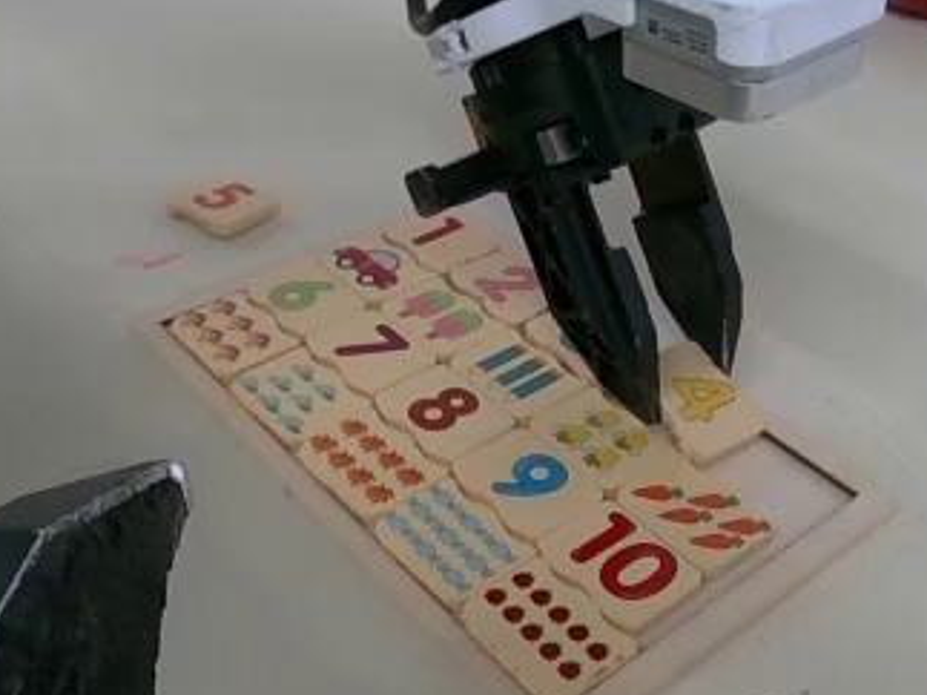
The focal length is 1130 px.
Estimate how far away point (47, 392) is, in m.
0.34
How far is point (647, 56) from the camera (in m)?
0.25
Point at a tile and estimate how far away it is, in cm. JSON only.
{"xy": [538, 627], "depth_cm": 26.8}
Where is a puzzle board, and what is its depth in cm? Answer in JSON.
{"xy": [391, 369], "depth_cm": 33.8}
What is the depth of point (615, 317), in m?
0.31
